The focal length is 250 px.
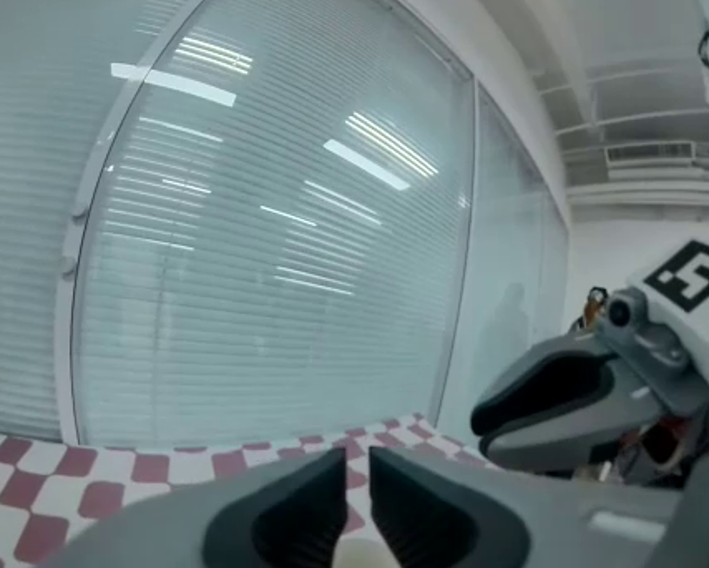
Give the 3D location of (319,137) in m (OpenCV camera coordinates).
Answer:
(-0.086, -0.380, 0.611)

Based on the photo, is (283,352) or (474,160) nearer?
(283,352)

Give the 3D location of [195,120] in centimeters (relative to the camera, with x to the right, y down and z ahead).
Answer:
(-31.5, -34.5, 42.4)

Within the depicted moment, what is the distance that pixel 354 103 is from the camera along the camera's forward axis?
689mm

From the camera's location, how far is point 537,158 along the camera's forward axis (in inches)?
69.32

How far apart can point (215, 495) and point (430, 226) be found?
930 mm

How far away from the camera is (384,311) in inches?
29.28

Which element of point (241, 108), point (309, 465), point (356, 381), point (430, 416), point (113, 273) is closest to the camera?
point (309, 465)

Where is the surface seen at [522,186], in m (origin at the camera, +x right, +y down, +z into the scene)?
(1.150, -0.706, 1.549)

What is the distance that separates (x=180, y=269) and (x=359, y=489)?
1.849 feet

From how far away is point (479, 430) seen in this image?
0.133 metres

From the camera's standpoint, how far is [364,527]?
0.303 metres

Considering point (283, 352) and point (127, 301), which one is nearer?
point (127, 301)

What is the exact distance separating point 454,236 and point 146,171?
980mm

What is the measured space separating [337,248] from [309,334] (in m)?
0.231

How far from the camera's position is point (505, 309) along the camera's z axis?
1.299 metres

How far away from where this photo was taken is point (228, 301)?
0.468 meters

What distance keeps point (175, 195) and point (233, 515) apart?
528 millimetres

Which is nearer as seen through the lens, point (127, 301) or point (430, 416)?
point (127, 301)

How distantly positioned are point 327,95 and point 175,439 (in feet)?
2.987

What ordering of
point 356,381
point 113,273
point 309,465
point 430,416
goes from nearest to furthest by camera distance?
point 309,465
point 113,273
point 356,381
point 430,416

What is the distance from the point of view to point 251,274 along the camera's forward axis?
0.502m

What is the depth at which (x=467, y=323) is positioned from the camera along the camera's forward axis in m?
1.033
